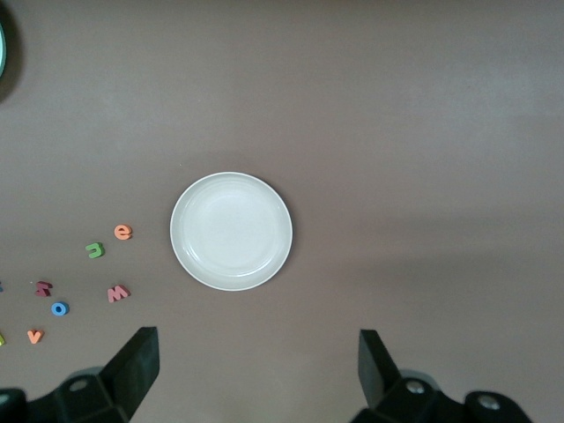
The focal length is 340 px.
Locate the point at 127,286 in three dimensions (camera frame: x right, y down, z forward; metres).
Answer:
(-0.277, 0.131, 0.599)

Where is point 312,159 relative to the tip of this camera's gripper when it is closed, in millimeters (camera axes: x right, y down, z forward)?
(57, -147, 393)

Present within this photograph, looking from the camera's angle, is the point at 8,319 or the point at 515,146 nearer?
the point at 515,146

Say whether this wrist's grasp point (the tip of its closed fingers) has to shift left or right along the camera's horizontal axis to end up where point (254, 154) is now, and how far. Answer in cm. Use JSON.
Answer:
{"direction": "left", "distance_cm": 3.8}

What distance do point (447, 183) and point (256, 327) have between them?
0.409 metres

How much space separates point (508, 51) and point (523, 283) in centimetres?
38.5

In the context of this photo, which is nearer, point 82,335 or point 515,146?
point 515,146

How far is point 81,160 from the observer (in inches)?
22.11

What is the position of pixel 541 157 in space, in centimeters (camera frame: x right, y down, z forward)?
(42.1, -9.1, 55.2)

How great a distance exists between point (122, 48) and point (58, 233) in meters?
0.327

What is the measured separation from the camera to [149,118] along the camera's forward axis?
549mm

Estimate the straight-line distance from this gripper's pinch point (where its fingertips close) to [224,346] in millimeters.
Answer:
498

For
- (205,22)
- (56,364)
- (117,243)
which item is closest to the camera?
(205,22)

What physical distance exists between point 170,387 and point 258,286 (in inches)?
10.28

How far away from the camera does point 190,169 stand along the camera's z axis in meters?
0.562

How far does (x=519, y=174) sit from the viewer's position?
1.827 feet

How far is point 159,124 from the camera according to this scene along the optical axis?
1.805ft

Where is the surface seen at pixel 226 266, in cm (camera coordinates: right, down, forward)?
(-9.8, 9.2, 58.6)

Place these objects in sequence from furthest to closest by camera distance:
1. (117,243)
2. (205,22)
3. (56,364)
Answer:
(56,364)
(117,243)
(205,22)

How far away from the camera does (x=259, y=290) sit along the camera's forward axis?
0.596 metres

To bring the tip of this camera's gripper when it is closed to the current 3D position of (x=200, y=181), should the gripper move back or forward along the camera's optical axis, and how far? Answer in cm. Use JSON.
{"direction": "forward", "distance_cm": 37.4}

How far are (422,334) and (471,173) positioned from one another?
0.293 meters

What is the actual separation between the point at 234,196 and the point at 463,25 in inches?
17.54

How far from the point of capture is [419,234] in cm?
57.6

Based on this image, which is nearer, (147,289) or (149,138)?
(149,138)

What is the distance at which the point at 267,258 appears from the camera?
57.8cm

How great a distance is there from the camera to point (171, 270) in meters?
0.592
